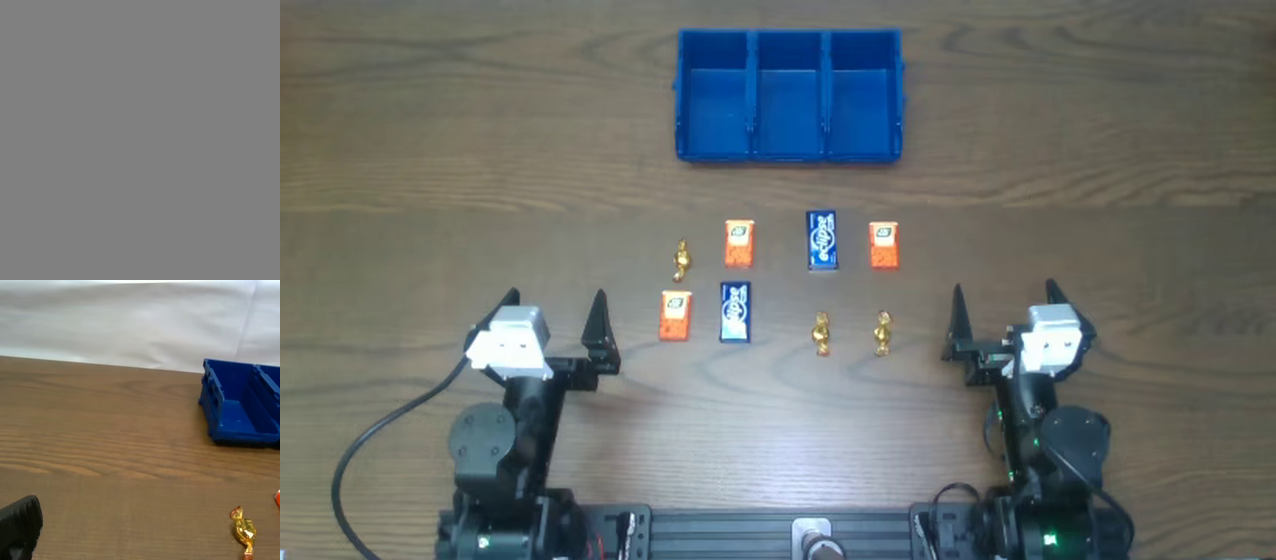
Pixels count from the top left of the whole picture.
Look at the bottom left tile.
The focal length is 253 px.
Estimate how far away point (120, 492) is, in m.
0.299
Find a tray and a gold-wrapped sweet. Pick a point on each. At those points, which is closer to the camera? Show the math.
Tray: at (245, 434), depth ≈ 36.9 cm
Gold-wrapped sweet: at (243, 530), depth ≈ 26.2 cm
Depths: 26.2 < 36.9
Answer: gold-wrapped sweet
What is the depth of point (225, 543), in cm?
25.9
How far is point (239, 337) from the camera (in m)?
0.552
